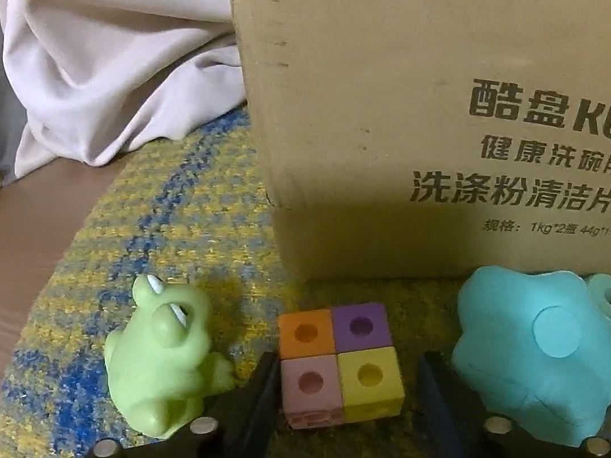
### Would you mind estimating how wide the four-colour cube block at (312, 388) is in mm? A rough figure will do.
19 mm.

